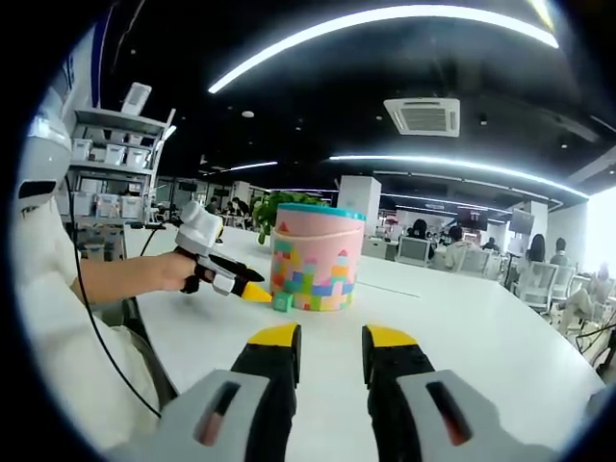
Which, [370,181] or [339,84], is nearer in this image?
[339,84]

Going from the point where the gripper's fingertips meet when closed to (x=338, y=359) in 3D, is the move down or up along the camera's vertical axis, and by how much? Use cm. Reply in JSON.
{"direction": "down", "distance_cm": 11.1}

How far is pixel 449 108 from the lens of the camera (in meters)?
1.696

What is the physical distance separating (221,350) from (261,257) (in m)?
0.608

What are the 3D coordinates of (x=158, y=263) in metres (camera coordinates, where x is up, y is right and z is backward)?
(-0.044, -0.252, -0.230)

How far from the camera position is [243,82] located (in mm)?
2097

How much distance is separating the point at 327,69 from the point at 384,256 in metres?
2.872

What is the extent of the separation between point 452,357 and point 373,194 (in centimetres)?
530.7

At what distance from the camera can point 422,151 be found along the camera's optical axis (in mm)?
3432

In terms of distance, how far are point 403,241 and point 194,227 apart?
2.725 m

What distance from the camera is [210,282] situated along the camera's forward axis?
0.279 metres

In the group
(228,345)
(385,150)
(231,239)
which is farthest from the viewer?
(385,150)

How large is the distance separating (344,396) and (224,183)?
6086 mm

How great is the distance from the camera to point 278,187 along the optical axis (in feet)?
18.186

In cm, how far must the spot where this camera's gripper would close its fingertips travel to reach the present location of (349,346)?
18.1

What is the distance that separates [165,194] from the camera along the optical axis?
173.75 inches

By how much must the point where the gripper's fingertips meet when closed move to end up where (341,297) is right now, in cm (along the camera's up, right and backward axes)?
(-7.5, 2.6, -27.2)

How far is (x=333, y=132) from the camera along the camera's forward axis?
3.449m

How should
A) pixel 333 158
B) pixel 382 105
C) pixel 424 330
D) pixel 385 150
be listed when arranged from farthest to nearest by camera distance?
pixel 333 158
pixel 385 150
pixel 382 105
pixel 424 330

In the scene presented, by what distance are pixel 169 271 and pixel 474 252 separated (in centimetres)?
267.1

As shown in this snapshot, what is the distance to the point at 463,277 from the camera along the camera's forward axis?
0.855 metres

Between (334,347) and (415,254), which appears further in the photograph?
(415,254)

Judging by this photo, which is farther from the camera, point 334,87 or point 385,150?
point 385,150

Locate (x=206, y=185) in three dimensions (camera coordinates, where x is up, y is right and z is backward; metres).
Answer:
(1.475, -3.492, -5.206)

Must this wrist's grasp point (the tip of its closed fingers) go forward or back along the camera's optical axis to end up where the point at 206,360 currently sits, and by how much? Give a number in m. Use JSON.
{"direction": "forward", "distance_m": 0.046}

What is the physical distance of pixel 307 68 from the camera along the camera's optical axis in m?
1.847

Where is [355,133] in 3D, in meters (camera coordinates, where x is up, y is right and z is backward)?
(1.851, 0.596, -3.339)
